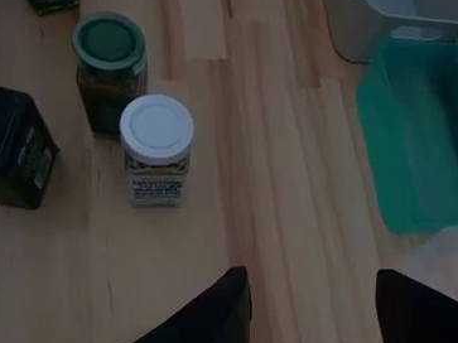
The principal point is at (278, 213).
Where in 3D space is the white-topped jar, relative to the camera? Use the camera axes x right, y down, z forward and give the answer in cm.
-7.8, -6.0, 25.8
